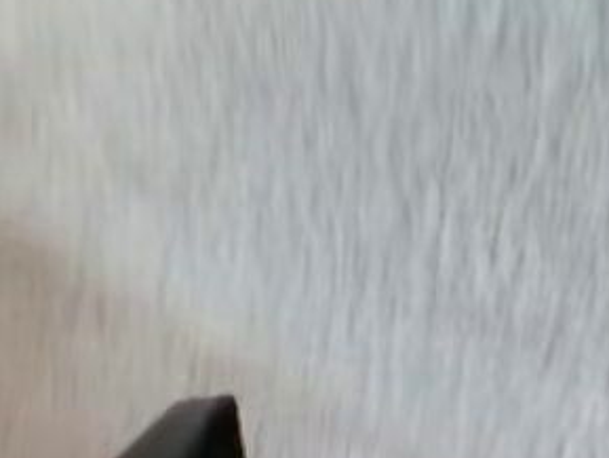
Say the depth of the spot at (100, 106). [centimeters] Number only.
31.9

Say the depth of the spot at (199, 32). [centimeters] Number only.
28.4

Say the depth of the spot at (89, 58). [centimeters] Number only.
31.8

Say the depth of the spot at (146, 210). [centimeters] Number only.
31.2

